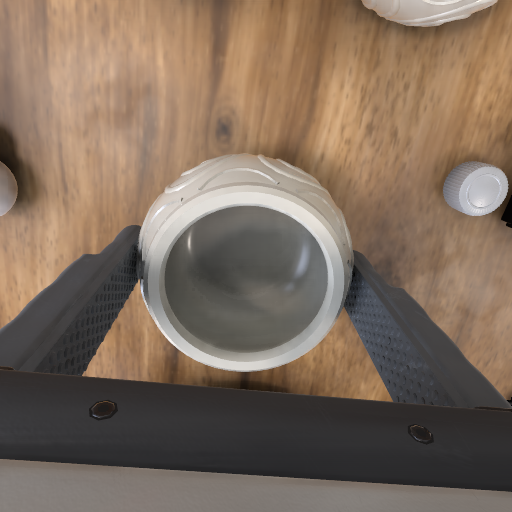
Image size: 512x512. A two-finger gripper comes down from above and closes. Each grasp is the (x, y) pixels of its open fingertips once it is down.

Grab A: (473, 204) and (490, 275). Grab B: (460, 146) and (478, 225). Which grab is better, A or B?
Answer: B

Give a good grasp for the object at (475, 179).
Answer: [[450, 226], [491, 144]]

